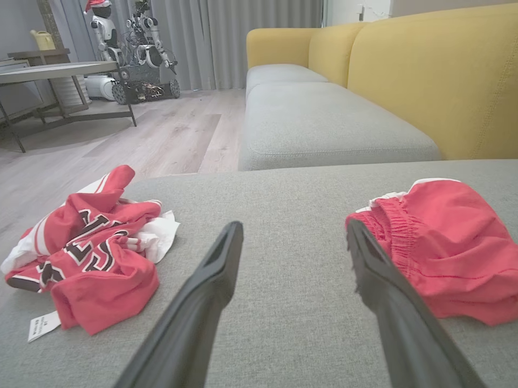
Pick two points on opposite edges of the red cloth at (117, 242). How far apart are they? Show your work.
Real size: about 14.8 cm
Edges: (52, 296), (160, 207)
Apparent size = sqrt((160 - 52)^2 + (296 - 207)^2) = 140 px
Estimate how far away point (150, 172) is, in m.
1.362
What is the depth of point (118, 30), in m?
3.012
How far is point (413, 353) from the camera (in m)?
0.057
